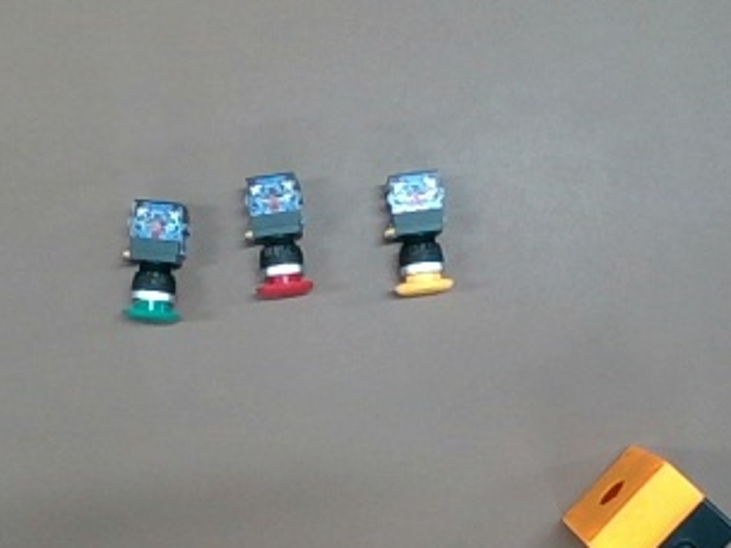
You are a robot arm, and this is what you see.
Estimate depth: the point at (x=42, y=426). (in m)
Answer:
0.636 m
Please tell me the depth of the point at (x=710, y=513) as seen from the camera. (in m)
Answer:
0.567 m
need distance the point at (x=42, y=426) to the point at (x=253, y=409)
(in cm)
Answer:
15.0 cm
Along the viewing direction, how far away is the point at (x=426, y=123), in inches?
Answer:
25.5 in
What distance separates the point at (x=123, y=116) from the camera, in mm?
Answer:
644 mm
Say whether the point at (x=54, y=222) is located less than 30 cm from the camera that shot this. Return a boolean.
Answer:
false
